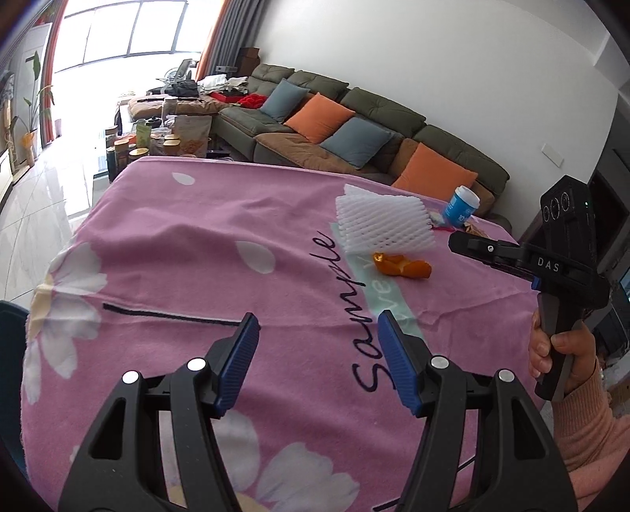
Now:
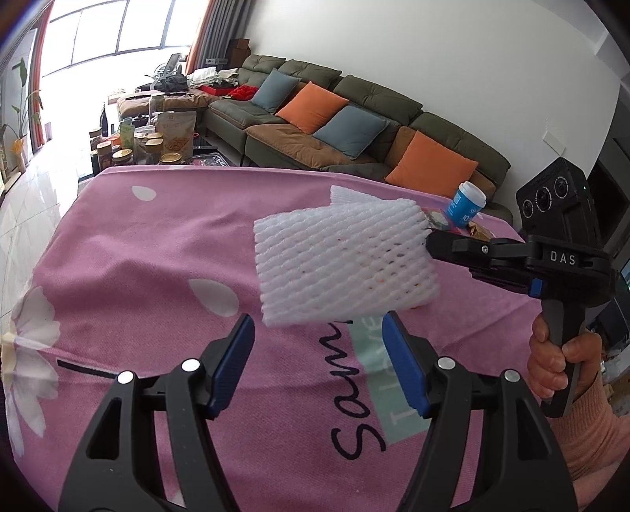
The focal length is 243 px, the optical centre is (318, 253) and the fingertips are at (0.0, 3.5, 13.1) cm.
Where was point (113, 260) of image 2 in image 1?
[167, 223]
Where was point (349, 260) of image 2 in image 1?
[365, 239]
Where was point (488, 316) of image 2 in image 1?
[481, 297]
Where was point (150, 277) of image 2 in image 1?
[202, 238]
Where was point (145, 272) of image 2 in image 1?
[197, 234]
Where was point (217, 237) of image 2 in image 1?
[254, 214]
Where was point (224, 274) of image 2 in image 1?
[265, 240]
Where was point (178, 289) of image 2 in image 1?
[226, 249]
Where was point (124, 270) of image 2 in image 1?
[178, 231]
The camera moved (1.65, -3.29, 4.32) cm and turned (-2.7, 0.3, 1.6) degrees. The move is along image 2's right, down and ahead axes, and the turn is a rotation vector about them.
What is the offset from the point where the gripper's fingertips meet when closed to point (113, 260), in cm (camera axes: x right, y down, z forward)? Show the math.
In image 1: (167, 223)
Lens distortion: too large to triangulate
Estimated depth ≈ 12.4 cm
Right of the camera ≈ -14.4 cm
Down from the camera ≈ 0.5 cm
From the fingertips = (right, down, depth) − fingertips = (-14.4, 0.5, 12.4) − (0.0, 3.5, 13.1) = (-14.4, -3.0, -0.7) cm
If I closed now, would that point be between the fingertips? no
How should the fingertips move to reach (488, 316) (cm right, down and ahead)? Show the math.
In image 1: (481, 297)
Lens distortion: too large to triangulate
Estimated depth ≈ 22.5 cm
Right of the camera ≈ 19.7 cm
Down from the camera ≈ 7.4 cm
From the fingertips = (right, down, depth) − fingertips = (19.7, 7.4, 22.5) − (0.0, 3.5, 13.1) = (19.7, 3.9, 9.4) cm
If I closed now, would that point be between the fingertips? no
